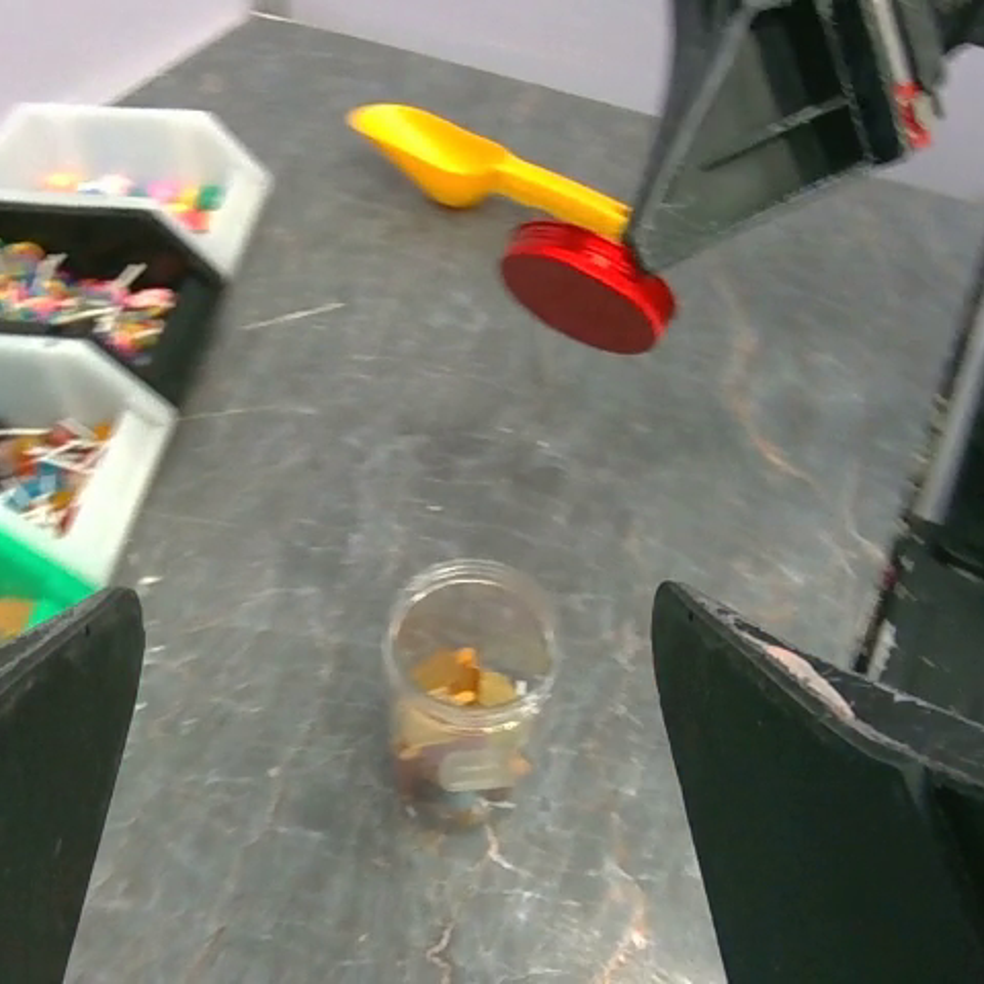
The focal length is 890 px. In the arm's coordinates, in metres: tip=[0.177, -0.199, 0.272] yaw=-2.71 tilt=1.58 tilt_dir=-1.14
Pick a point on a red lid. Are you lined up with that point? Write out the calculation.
Red lid: at (585, 285)
Where the gripper would land if it went straight down: (428, 968)
Offset right in the image ~ 0.061 m
Offset up in the image ~ 0.156 m
Image right, in the arm's axes = (cos(yaw), sin(yaw)) = (cos(-2.71), sin(-2.71)) = (-0.908, -0.418)
Image up, in the arm's axes = (-sin(yaw), cos(yaw)) = (0.418, -0.908)
Move = offset right * image right + offset up * image up = 0.061 * (-0.908, -0.418) + 0.156 * (0.418, -0.908) = (0.010, -0.167) m
Target = tip + move = (0.177, -0.199) + (0.010, -0.167) = (0.187, -0.366) m
Length of the move = sqrt(0.010**2 + (-0.167)**2) = 0.167 m
Lined up (within 0.02 m)? 0.167 >= 0.02, so no
